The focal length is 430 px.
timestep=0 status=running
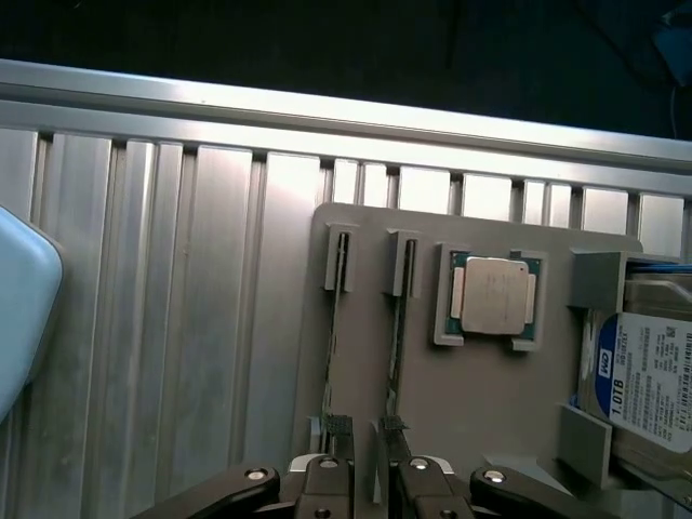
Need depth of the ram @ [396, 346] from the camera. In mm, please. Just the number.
235
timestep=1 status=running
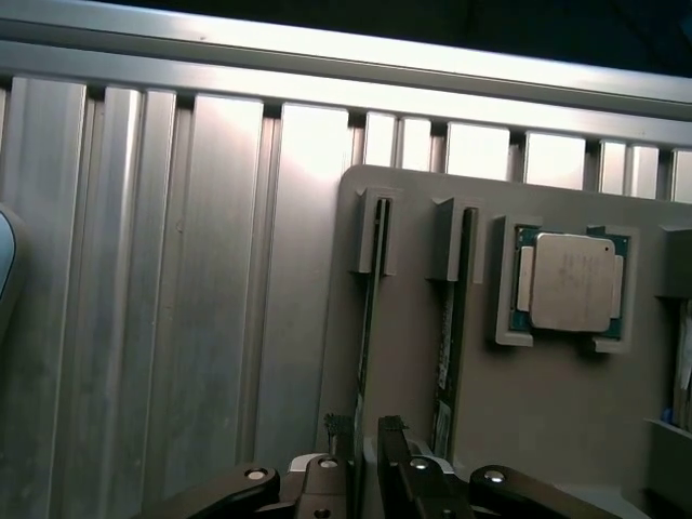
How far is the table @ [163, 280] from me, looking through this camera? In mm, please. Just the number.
193
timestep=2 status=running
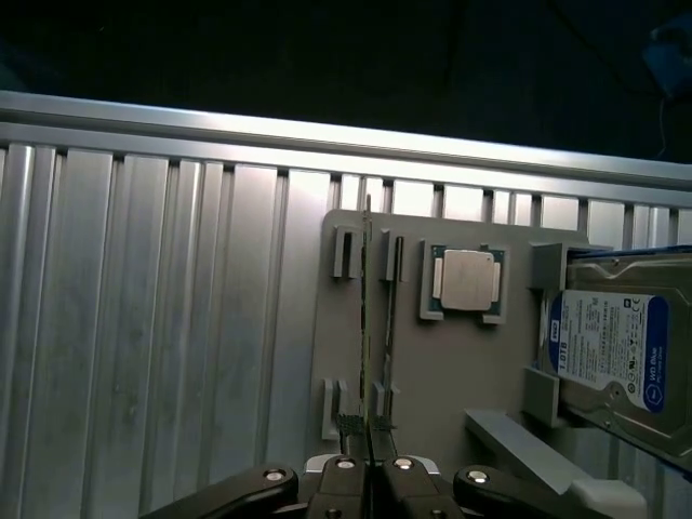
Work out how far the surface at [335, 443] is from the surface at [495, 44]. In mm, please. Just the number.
1284
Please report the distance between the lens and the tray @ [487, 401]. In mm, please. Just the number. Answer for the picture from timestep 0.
253
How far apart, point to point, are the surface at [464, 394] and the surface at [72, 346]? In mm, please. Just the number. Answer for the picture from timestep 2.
287
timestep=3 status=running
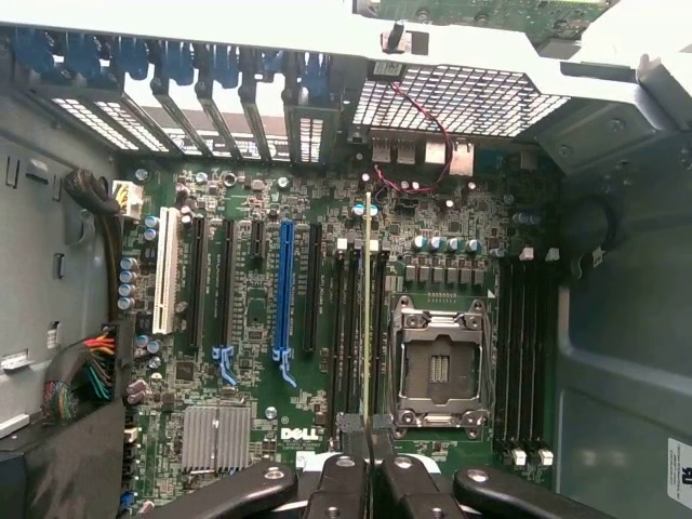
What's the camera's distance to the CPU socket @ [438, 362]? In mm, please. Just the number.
314
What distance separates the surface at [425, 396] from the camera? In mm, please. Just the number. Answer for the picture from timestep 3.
312
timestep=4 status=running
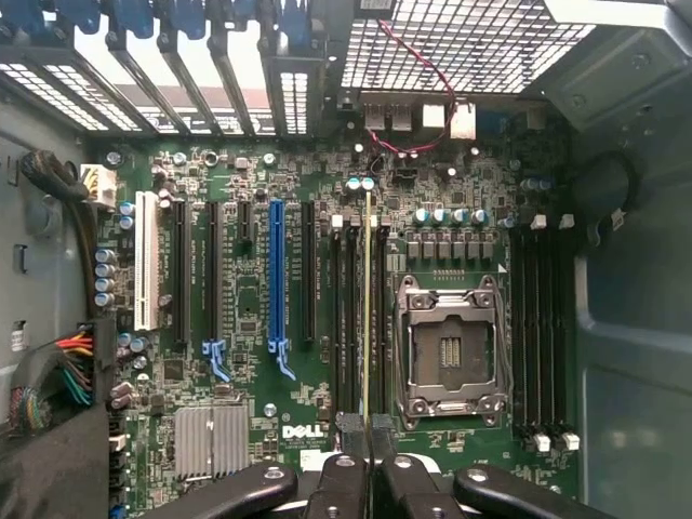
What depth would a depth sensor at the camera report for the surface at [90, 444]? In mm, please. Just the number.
227
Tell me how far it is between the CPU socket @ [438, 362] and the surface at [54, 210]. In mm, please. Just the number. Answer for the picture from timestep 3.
264
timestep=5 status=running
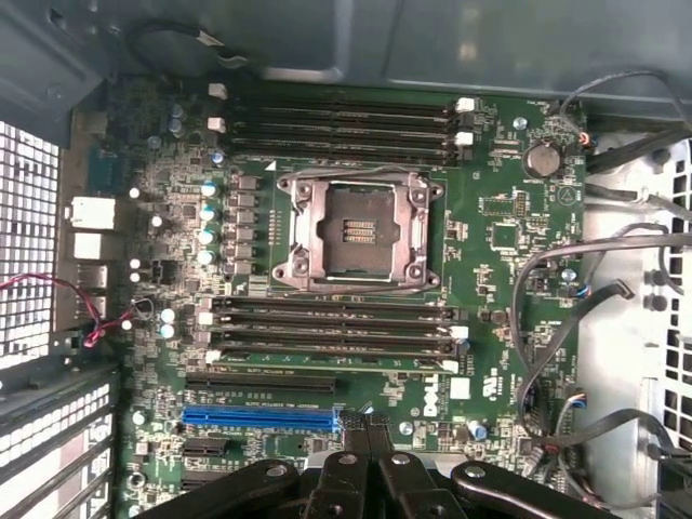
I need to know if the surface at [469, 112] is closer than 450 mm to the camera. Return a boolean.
true
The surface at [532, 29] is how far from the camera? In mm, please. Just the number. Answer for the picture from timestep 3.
296
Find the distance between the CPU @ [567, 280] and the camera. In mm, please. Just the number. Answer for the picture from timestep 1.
187
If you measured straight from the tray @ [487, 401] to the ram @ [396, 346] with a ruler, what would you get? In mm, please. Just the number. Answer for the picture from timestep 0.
70
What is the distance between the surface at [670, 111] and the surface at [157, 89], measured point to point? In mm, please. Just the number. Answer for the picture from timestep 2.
1512
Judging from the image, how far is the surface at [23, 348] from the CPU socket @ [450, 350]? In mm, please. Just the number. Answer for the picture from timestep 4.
247
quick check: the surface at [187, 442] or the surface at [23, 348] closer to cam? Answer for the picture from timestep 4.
surface at [23, 348]
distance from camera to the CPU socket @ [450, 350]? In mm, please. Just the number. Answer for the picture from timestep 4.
289
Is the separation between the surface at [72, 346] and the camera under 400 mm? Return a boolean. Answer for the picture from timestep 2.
true
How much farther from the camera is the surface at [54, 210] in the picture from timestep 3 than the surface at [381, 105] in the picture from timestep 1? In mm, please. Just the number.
31
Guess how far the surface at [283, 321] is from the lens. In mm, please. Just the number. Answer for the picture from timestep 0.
248
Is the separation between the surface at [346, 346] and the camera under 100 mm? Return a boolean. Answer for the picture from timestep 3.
false
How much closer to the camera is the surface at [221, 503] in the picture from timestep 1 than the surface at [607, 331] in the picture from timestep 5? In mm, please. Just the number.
198
